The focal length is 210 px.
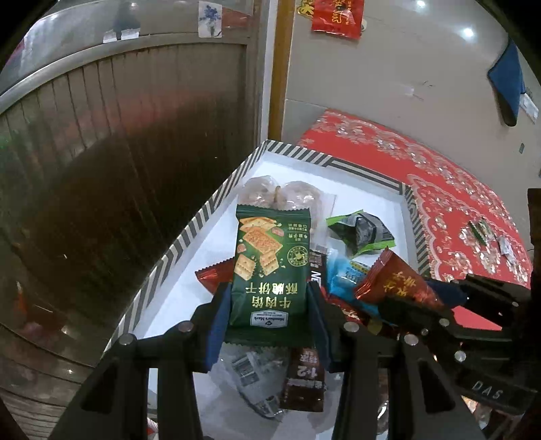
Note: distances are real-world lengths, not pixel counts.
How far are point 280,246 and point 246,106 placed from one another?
55.0 centimetres

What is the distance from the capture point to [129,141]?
237 millimetres

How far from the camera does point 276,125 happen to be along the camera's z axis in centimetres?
68.9

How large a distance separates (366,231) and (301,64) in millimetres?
678

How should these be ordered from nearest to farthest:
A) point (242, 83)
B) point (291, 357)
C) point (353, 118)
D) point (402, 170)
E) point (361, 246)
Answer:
1. point (291, 357)
2. point (361, 246)
3. point (402, 170)
4. point (242, 83)
5. point (353, 118)

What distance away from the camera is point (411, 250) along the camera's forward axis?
0.199m

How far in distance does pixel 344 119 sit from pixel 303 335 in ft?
2.007

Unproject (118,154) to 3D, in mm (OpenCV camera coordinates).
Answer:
(-215, -113, 227)

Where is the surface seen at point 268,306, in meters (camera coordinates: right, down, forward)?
(0.001, 0.042, 0.113)

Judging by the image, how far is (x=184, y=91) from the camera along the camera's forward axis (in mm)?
293

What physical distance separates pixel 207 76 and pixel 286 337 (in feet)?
1.498

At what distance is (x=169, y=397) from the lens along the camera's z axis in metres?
0.041

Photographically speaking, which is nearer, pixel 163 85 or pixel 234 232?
pixel 234 232

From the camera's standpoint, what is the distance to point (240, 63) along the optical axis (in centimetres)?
39.4

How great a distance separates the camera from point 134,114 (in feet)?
0.728

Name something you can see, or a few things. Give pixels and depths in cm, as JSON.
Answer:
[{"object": "red-brown snack packet", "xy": [399, 284], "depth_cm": 11.4}, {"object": "dark green cracker packet", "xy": [267, 267], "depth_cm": 12.5}]

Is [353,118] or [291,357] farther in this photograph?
[353,118]

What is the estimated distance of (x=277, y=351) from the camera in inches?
4.62
